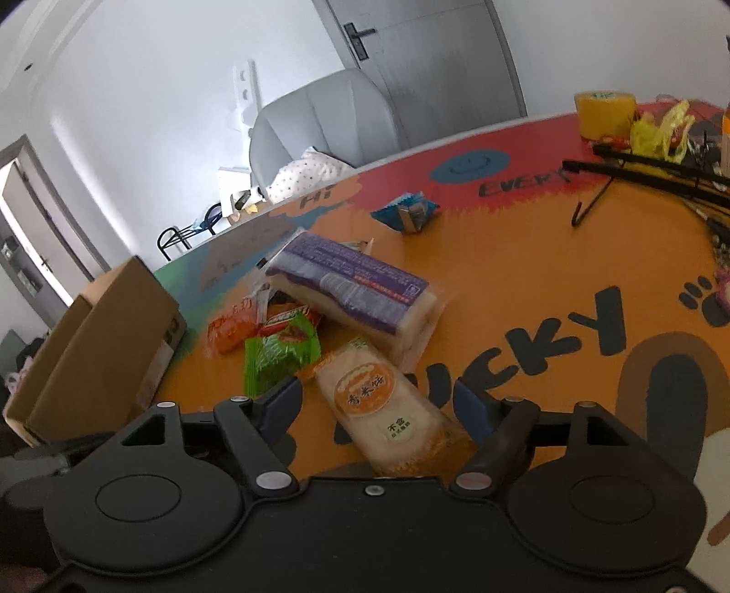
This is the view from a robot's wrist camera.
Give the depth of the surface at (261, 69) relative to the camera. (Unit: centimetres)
152.9 cm
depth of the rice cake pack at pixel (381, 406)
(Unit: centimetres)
14.9 cm
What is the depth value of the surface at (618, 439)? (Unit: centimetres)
6.4 cm
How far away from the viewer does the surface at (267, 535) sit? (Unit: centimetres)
4.2 cm
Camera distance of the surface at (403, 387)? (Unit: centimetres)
15.4 cm
